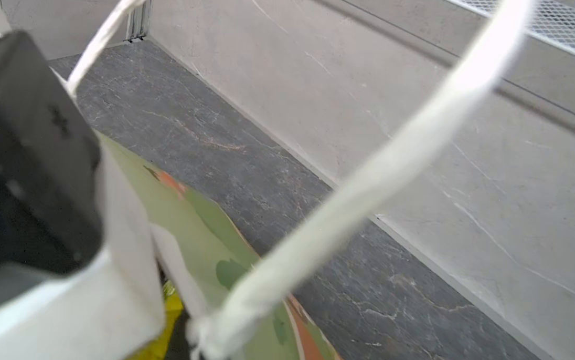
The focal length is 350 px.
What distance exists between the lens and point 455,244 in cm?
54.4

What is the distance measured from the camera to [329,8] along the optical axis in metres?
0.50

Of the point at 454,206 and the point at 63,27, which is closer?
the point at 454,206

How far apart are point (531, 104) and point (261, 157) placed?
1.043 feet

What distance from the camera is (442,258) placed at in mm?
560

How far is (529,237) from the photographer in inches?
19.50

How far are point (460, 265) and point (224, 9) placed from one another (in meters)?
0.51

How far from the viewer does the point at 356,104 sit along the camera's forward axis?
21.16 inches

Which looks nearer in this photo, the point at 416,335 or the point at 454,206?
the point at 416,335

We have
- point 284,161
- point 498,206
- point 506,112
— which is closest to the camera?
point 506,112

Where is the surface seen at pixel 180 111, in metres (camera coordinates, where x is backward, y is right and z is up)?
(-0.561, -0.181, 0.107)

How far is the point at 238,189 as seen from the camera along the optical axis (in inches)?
19.49

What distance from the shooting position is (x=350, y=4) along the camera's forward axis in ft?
1.60

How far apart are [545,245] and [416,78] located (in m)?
0.22

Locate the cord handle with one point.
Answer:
[426, 141]

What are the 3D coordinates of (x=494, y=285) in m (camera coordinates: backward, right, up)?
(-0.538, 0.245, -0.115)

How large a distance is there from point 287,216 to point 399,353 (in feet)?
0.58

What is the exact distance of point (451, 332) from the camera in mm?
479
